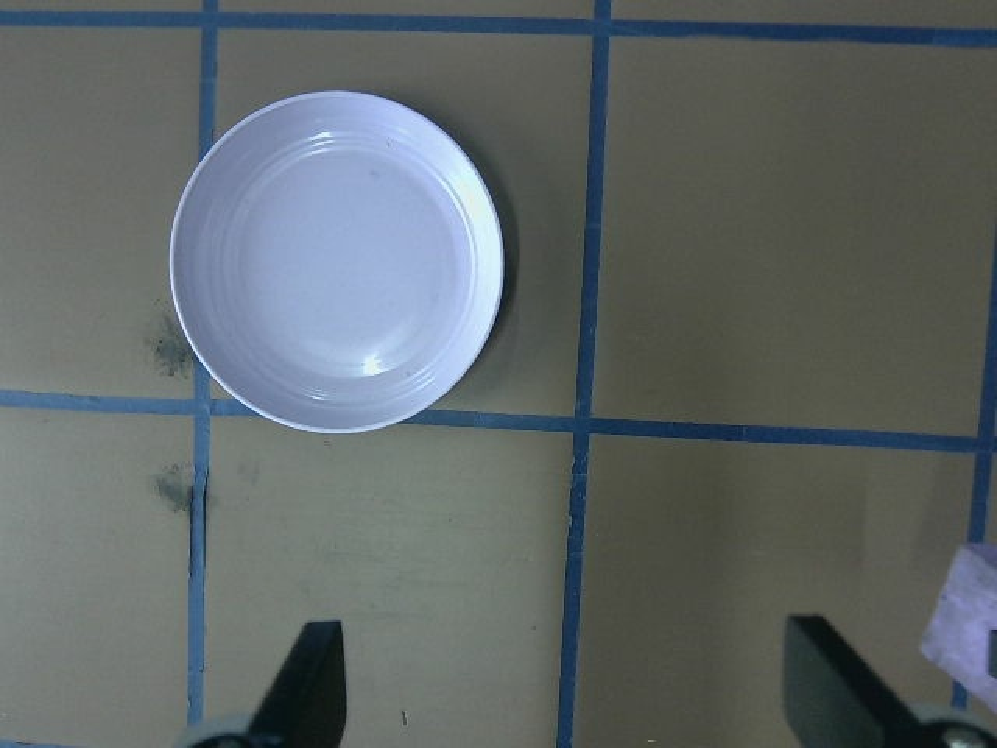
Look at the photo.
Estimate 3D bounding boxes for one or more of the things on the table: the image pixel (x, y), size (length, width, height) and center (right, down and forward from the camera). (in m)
1. white plate: [337, 264], [0.191, 0.189, 0.023], [-0.095, -0.065, 0.431] m

